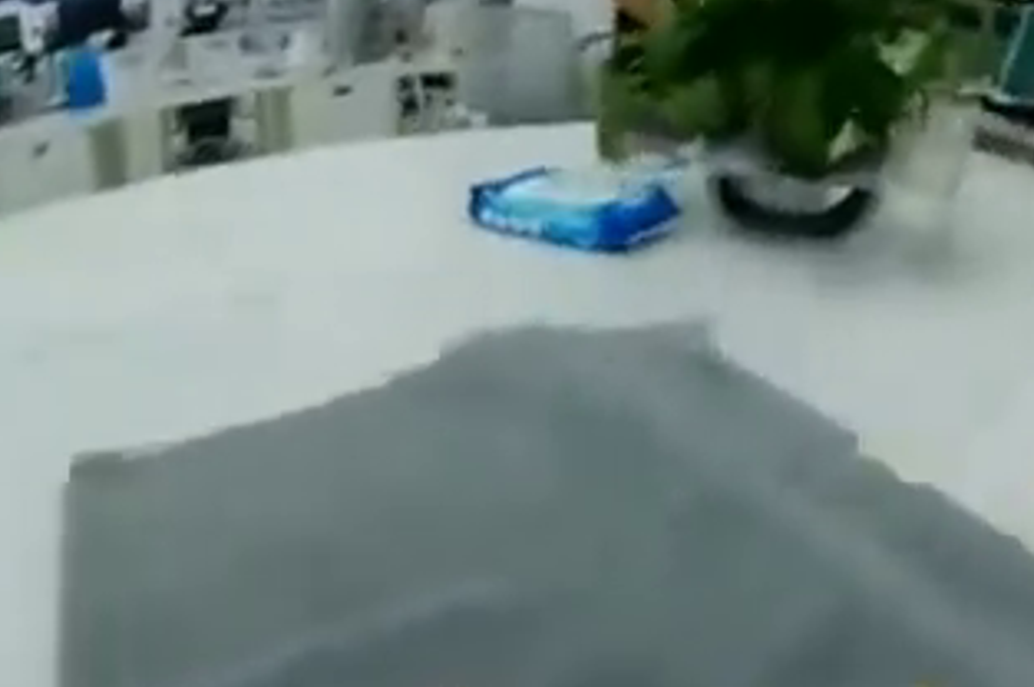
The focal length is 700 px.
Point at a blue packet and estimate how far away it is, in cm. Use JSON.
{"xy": [592, 213], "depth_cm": 55.8}
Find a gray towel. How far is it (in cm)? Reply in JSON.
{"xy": [586, 530], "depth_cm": 26.2}
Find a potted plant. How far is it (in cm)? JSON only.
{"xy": [814, 47], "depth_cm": 50.2}
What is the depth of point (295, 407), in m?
0.341
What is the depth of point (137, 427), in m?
0.318
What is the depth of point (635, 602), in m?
0.228
